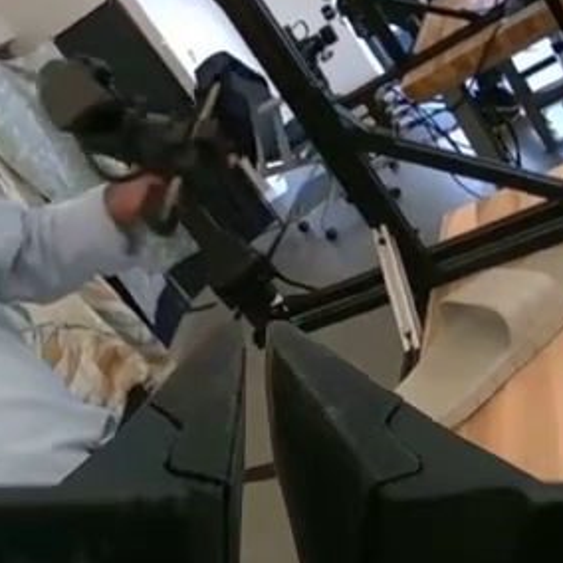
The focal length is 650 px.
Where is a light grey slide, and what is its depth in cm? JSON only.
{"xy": [512, 308], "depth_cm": 58.5}
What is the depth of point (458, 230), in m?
0.86
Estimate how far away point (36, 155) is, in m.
3.11
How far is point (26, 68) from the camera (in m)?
3.38
